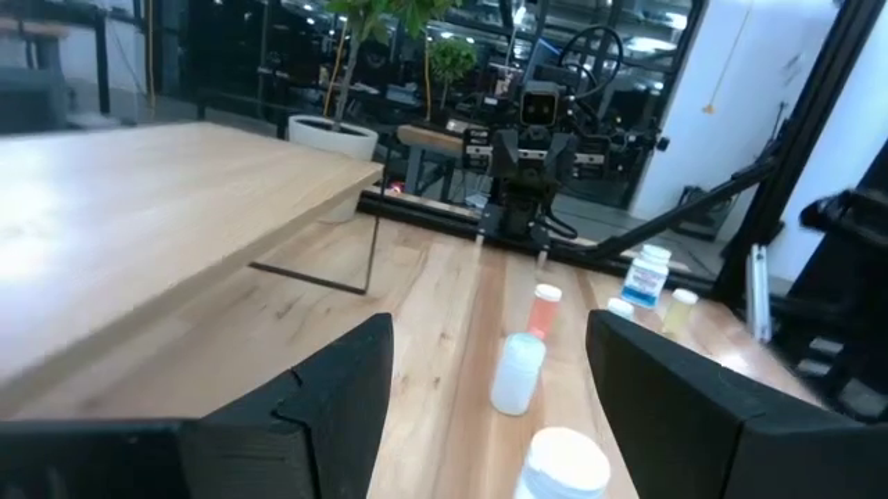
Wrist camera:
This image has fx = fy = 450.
From the fingertips, how far forward (along the gripper axis) is the cap at 547,291 in cm? Round it. Answer in a sentence.

To be level with the cap at 547,291, the gripper must still advance 33 cm.

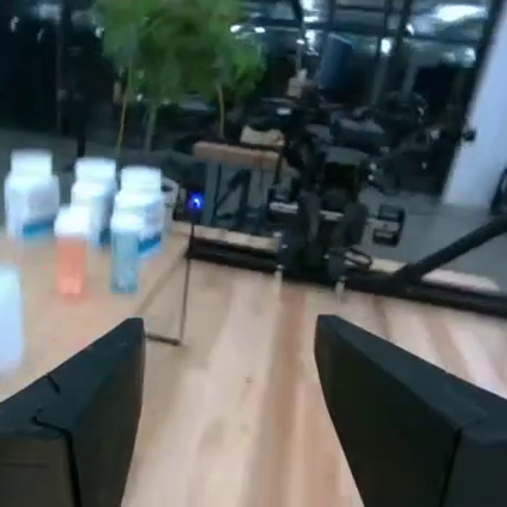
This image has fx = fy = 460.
From the fingertips, how far forward (along the gripper axis) is the pale small bottle at 68,265 in cm? Round it. Answer in a sentence.

To be level with the pale small bottle at 68,265, the gripper must still advance 27 cm.

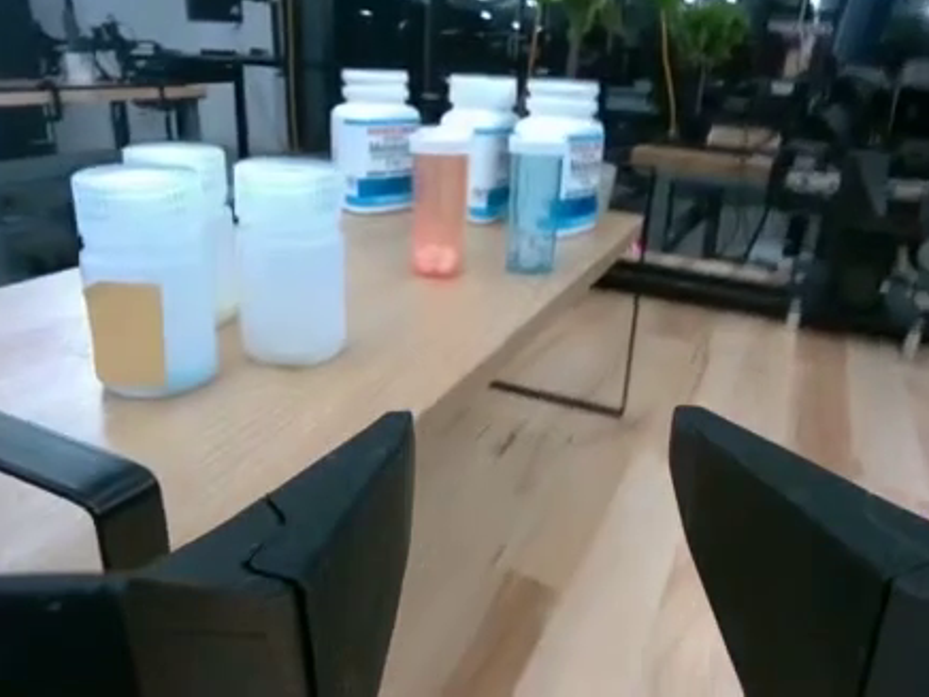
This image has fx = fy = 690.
From the fingertips, how far forward (along the gripper axis) is the pale small bottle at 439,143 in cm? Round it. Answer in a sentence.

To be level with the pale small bottle at 439,143, the gripper must still advance 20 cm.

